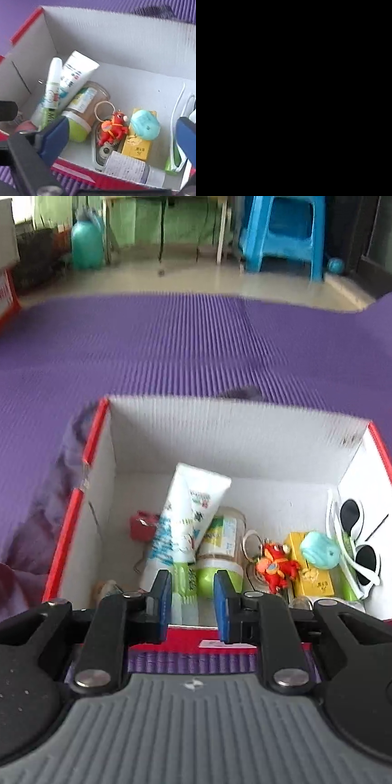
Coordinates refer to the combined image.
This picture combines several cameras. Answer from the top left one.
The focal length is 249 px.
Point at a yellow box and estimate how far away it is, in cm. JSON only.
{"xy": [137, 147], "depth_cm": 29.0}
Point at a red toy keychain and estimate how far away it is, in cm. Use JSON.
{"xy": [112, 127], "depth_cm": 30.7}
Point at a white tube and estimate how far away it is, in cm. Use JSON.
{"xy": [76, 74], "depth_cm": 34.5}
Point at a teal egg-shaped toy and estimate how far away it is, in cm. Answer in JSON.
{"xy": [146, 124], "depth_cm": 28.7}
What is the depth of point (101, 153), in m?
0.31
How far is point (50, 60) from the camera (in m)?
0.44
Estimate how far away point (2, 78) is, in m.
0.33
